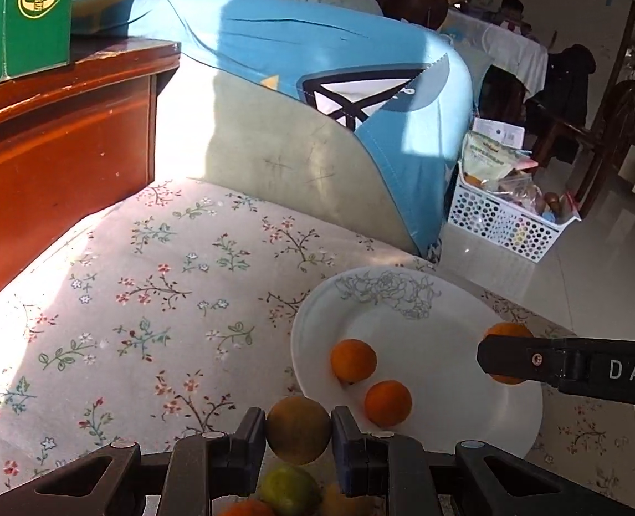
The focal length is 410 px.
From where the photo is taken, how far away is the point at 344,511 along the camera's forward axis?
184 mm

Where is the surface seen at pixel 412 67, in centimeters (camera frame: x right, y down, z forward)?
(8.4, -17.0, 33.3)

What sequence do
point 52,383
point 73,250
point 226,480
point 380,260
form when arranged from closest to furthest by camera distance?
1. point 226,480
2. point 52,383
3. point 73,250
4. point 380,260

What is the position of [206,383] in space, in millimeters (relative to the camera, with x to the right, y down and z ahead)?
(-72, 81, 253)

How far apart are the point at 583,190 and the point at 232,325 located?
2322mm

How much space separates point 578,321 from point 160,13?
1280 mm

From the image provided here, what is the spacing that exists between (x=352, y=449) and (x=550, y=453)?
0.828ft

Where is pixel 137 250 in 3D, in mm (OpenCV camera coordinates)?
(-159, -10, 345)

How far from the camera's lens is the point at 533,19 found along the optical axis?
11.315 feet

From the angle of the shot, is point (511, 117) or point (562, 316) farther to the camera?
point (511, 117)

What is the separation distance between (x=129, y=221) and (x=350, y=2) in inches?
57.52

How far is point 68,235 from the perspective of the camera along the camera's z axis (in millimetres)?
341

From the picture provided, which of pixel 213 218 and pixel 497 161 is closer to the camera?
pixel 213 218

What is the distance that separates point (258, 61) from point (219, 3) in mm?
82

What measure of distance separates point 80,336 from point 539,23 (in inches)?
190.96

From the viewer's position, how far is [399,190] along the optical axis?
1.261 feet

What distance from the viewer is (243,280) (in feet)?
1.122

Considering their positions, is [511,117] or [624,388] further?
[511,117]

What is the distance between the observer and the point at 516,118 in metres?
2.230

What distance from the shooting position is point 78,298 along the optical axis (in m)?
0.289

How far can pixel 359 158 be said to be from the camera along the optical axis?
387 mm

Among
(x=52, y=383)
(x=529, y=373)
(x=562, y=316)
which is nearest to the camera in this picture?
(x=529, y=373)

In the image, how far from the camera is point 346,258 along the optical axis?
0.387 m
